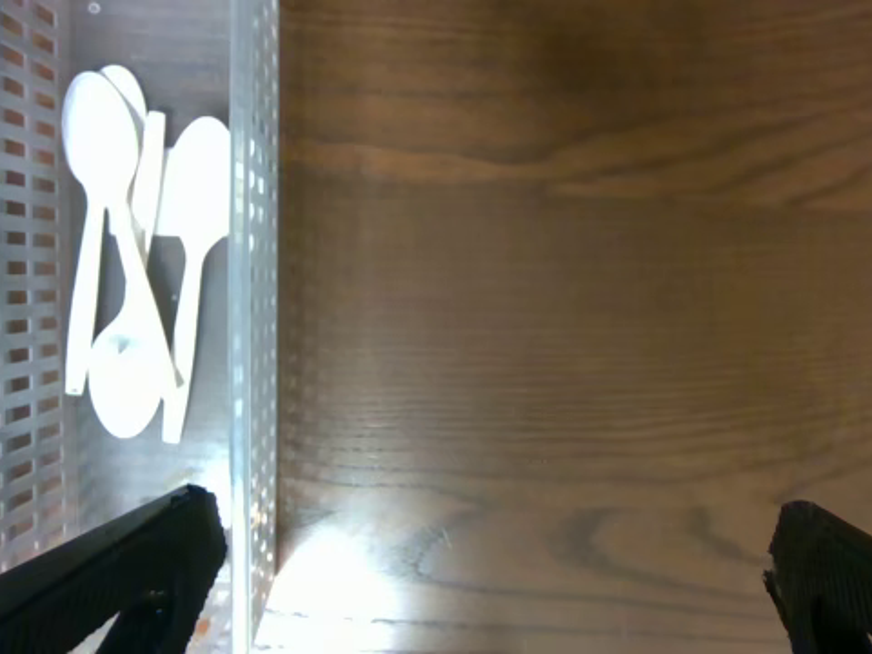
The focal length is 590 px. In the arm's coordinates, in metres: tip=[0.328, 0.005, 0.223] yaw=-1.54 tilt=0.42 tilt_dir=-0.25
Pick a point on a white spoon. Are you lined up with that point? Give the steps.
White spoon: pixel (197, 180)
Spot straight below the gripper: (441, 375)
Error right in the picture: about -0.126 m
Error up in the picture: about 0.102 m
Picture right, in the arm's axes = (cos(yaw), sin(yaw)) = (cos(-1.54), sin(-1.54)) = (0.031, -1.000)
Picture up, in the arm's axes = (-sin(yaw), cos(yaw)) = (1.000, 0.031)
Move = error right * picture right + error up * picture up = -0.126 * (0.031, -1.000) + 0.102 * (1.000, 0.031) = (0.098, 0.129) m
Target = tip + move = (0.328, 0.005) + (0.098, 0.129) = (0.426, 0.134) m
Distance to move = sqrt(0.098^2 + 0.129^2) = 0.162 m
Lined up (within 0.02 m)? 0.162 >= 0.02, so no
